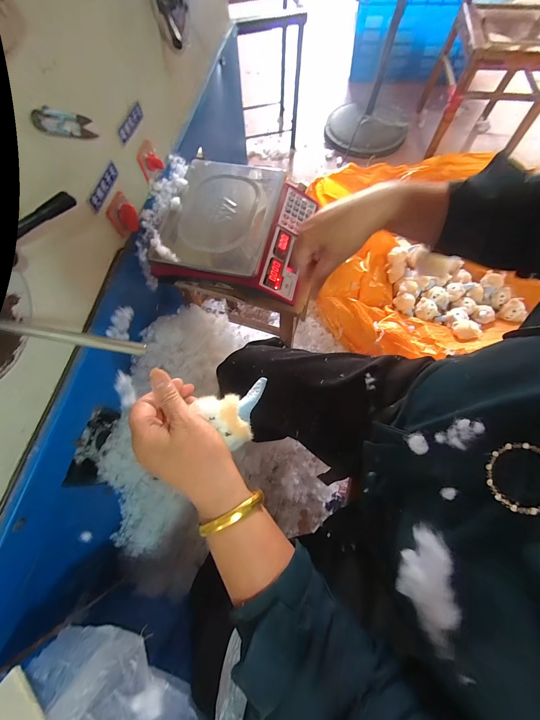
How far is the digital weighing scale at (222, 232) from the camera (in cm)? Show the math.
Edges: (150, 247), (297, 277)
Real span ≈ 33.2 cm
Apparent span = √((297 − 150)² + (277 − 247)²) = 150 px
Focal length ≈ 290 px
Distance = focal length × real span ÷ apparent span = 290 × 33.2 ÷ 150 = 64.2 cm
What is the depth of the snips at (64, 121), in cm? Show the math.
Edges: (30, 118), (99, 135)
Real span ≈ 10.0 cm
Apparent span = √((99 − 30)² + (135 − 118)²) = 71 px
Distance = focal length × real span ÷ apparent span = 290 × 10.0 ÷ 71 = 40.8 cm
